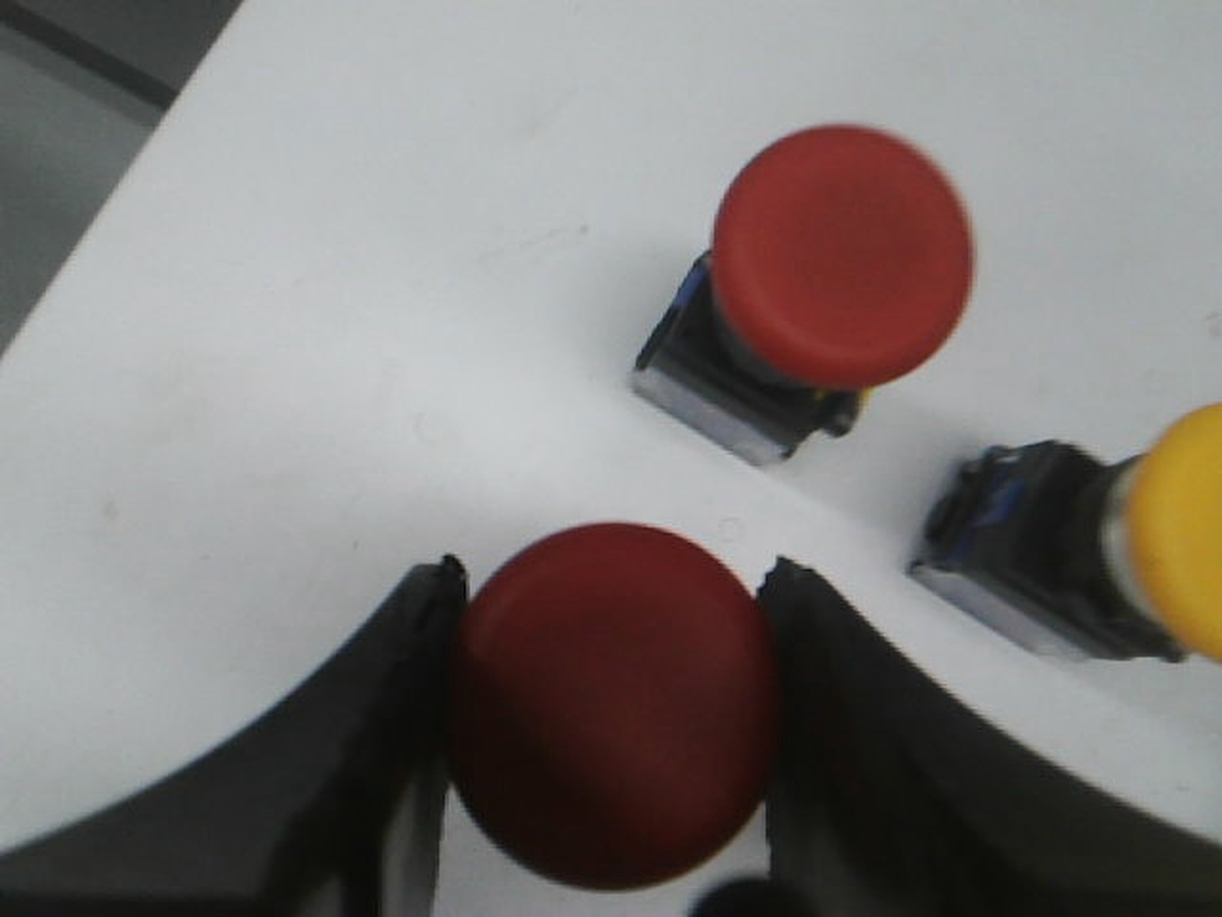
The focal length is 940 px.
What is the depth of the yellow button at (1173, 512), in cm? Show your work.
Real span ≈ 2.9 cm
Opposite edges: (1173, 426), (1173, 633)
Span in the image = 633 − 426 = 207 px
Distance = focal length × real span ÷ span in the image = 940 × 2.9 ÷ 207 = 13.2 cm
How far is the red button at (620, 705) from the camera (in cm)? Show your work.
Real span ≈ 3.5 cm
Opposite edges: (451, 705), (778, 705)
Span in the image = 778 − 451 = 327 px
Distance = focal length × real span ÷ span in the image = 940 × 3.5 ÷ 327 = 10.1 cm
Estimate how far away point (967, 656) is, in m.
0.204
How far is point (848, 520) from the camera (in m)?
0.206
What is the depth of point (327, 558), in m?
0.192
